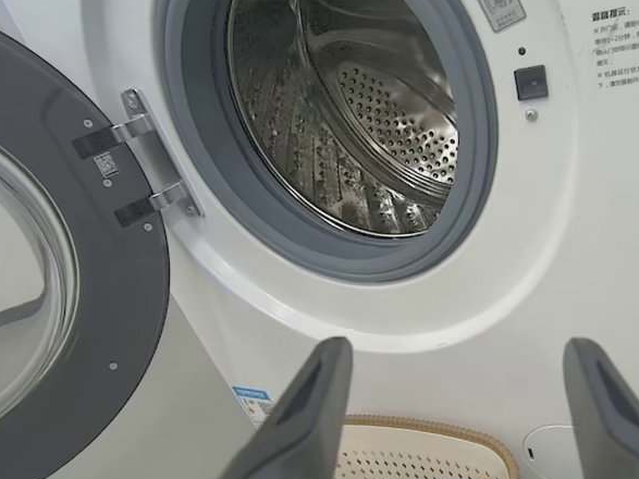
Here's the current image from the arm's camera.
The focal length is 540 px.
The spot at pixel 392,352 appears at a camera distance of 53.3 centimeters.
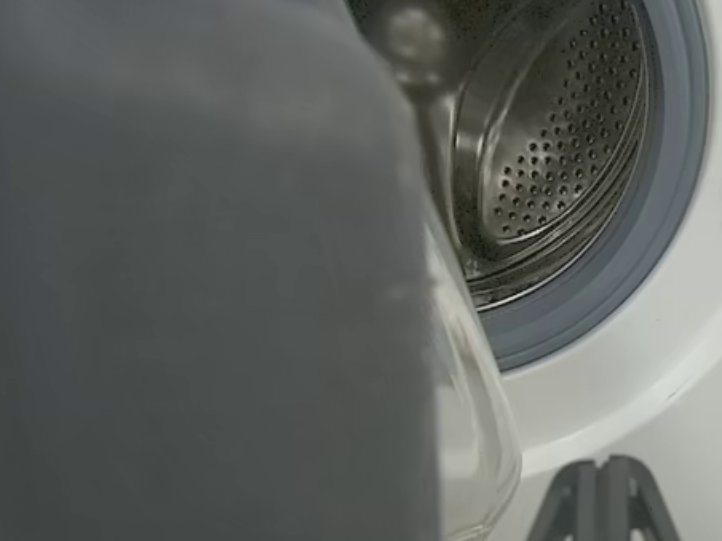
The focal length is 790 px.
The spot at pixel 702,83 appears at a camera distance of 42.0 centimeters.
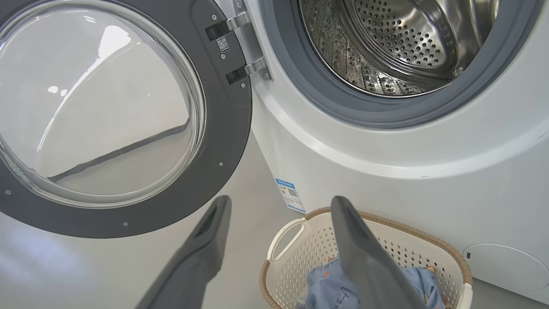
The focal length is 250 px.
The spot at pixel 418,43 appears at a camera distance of 52.2 centimeters.
